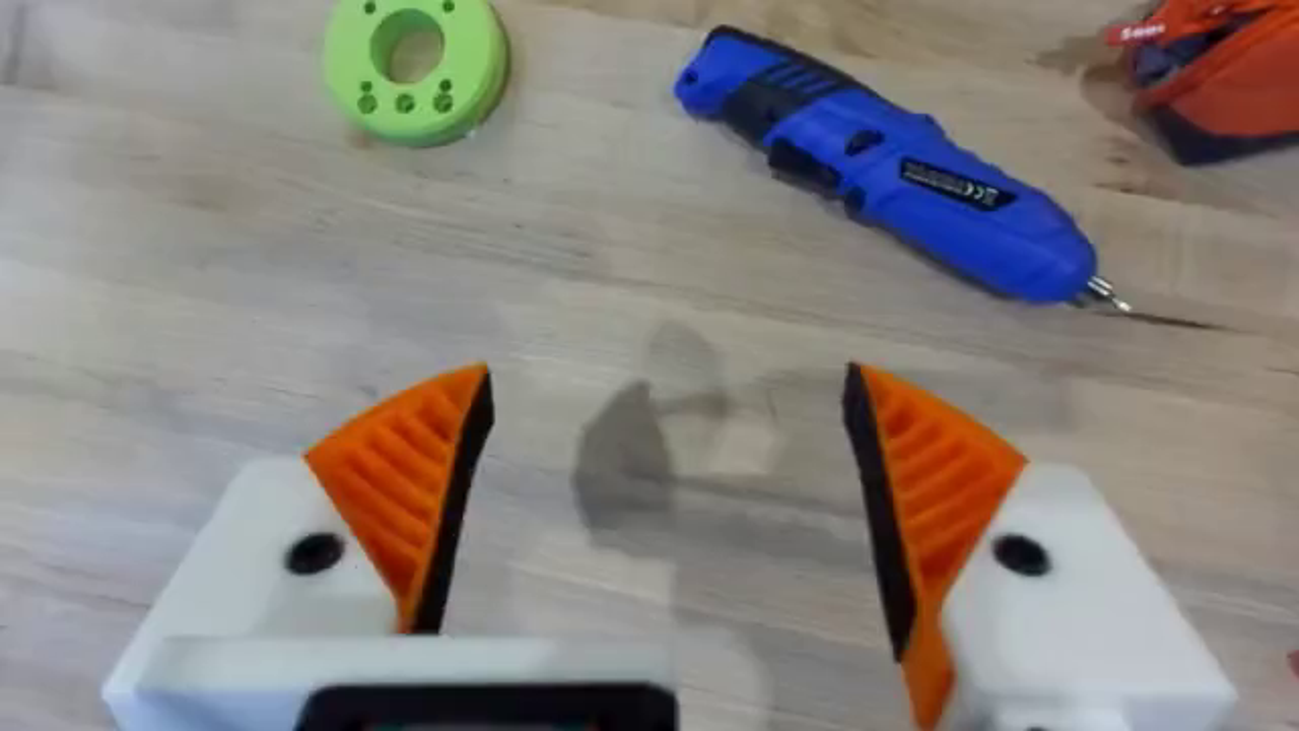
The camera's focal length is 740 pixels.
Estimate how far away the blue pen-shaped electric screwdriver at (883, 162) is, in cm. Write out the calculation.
Real size ≈ 22.5 cm
Endpoints: (692, 61), (1110, 282)
Size in pixels = √((1110 − 692)² + (282 − 61)²) = 473 px
Distance = focal length × real size ÷ size in pixels = 740 × 22.5 ÷ 473 = 35.2 cm
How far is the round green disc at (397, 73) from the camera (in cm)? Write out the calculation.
Real size ≈ 8.9 cm
Endpoints: (325, 73), (506, 73)
Size in pixels = 506 − 325 = 181 px
Distance = focal length × real size ÷ size in pixels = 740 × 8.9 ÷ 181 = 36.4 cm
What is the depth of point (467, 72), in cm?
35.9
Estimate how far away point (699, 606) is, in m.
0.359
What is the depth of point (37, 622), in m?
0.381
